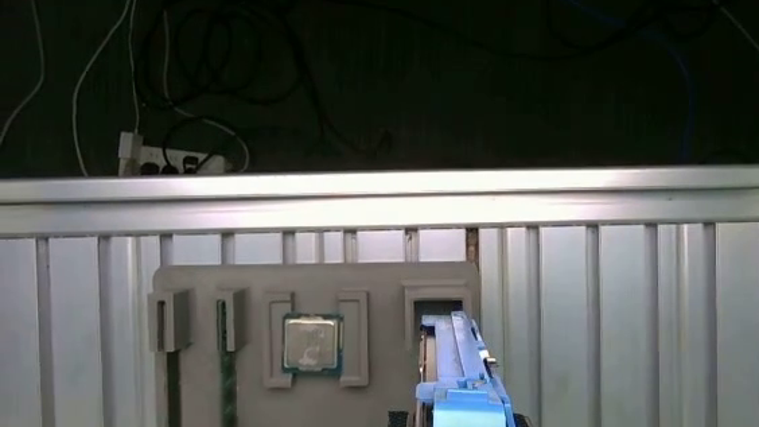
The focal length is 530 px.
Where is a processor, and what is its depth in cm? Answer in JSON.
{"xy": [311, 345], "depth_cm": 32.6}
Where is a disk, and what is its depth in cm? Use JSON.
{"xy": [454, 358], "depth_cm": 18.0}
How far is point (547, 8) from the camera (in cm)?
118.7
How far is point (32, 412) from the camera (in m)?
0.341
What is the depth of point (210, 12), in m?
1.159
